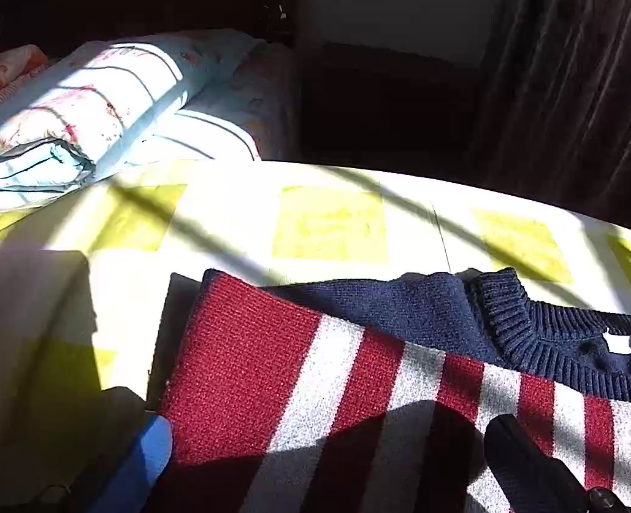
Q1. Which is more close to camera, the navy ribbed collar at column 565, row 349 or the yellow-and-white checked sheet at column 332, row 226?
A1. navy ribbed collar

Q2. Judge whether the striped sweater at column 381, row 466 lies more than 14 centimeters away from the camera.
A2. no

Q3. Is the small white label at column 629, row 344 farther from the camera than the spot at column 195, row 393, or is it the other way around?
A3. small white label at column 629, row 344

